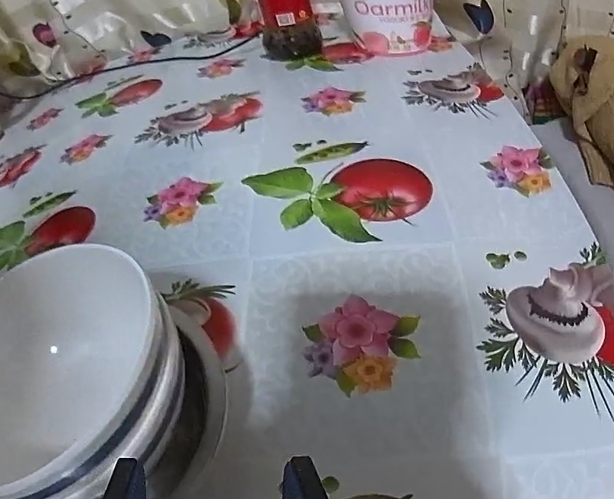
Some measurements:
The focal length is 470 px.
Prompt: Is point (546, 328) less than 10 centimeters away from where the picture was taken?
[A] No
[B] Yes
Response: A

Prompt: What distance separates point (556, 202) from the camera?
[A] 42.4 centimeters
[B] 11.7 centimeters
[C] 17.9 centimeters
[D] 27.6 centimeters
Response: D

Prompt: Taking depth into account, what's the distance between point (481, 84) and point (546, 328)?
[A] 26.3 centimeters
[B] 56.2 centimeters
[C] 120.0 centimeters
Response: A

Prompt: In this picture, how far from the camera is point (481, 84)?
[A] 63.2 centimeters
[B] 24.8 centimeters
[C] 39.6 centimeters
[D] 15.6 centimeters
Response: C

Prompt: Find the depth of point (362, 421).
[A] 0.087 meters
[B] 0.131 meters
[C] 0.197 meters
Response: C

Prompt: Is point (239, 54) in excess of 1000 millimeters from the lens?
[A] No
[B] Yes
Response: A

